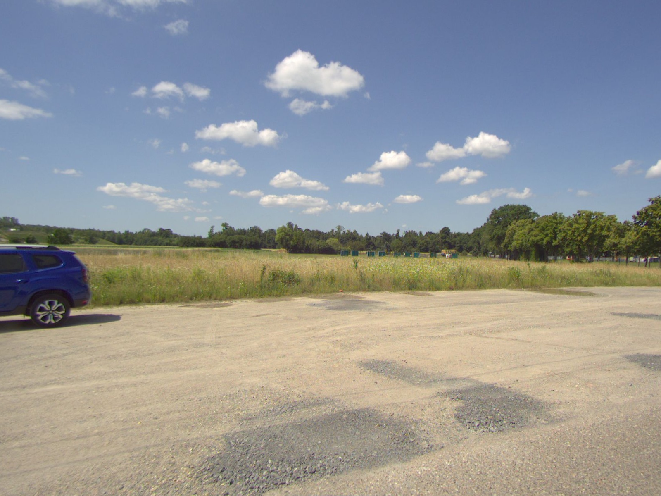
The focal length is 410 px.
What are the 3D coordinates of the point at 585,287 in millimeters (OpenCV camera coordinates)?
(13781, 2030, 21542)

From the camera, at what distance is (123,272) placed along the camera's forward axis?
45.3 ft

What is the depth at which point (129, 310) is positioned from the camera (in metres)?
11.1

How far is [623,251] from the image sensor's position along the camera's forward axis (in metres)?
63.1

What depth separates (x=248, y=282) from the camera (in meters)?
15.5

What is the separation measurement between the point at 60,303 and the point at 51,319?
1.14 feet

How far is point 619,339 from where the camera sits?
7.76 metres

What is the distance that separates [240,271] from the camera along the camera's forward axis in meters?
16.7

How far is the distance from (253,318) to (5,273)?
5002 millimetres

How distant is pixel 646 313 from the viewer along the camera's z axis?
1126 centimetres

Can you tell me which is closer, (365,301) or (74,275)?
(74,275)

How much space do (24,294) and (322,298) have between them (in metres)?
8.50

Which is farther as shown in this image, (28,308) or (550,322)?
(550,322)

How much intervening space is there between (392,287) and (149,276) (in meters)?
9.98

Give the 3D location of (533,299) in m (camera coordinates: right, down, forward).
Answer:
(7.47, 1.84, 14.77)

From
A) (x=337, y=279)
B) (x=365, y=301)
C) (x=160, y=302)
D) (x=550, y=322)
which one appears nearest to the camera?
(x=550, y=322)

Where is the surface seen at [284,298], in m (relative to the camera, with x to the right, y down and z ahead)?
(-1.56, 1.66, 13.92)

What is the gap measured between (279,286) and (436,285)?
805 centimetres

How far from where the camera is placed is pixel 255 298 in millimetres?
14258

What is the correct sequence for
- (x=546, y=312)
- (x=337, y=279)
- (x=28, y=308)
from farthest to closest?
(x=337, y=279) → (x=546, y=312) → (x=28, y=308)

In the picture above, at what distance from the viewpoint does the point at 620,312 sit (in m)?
11.5

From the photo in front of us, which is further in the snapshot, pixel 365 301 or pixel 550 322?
pixel 365 301

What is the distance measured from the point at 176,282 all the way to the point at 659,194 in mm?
61477
